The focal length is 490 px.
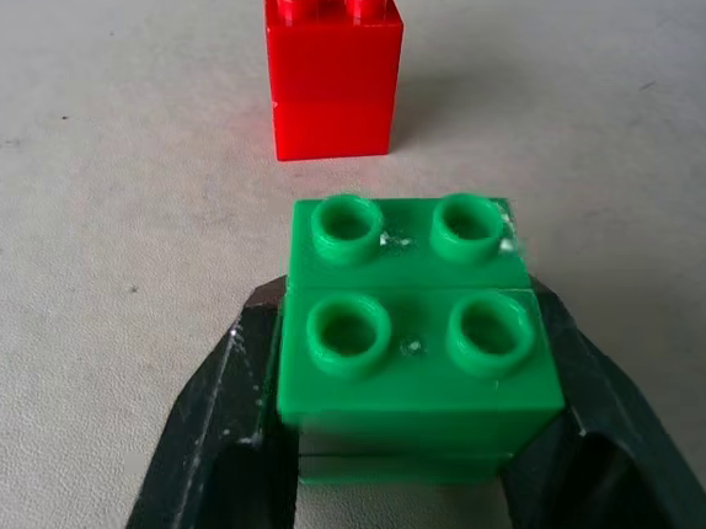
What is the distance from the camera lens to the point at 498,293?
70 mm

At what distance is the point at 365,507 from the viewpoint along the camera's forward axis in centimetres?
7.8

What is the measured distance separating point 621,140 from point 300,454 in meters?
0.128

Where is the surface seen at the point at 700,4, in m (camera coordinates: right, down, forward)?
(0.139, -0.105, 0.194)

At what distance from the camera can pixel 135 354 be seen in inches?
3.80

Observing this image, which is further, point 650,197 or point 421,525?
point 650,197

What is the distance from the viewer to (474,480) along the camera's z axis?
79 mm

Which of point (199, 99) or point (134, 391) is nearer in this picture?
point (134, 391)

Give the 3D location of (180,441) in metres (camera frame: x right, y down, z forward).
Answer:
(-0.022, 0.022, 0.060)

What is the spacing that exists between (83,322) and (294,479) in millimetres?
58

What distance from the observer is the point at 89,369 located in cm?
9.5

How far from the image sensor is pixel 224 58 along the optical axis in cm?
16.6

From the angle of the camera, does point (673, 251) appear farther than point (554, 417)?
Yes

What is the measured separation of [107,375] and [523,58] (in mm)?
160

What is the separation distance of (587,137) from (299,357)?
120 millimetres

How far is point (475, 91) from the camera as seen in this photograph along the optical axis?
0.155 metres

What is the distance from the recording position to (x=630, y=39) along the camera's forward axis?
0.178 metres

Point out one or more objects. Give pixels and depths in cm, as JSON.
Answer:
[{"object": "green cube", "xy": [421, 356], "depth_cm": 6.3}]
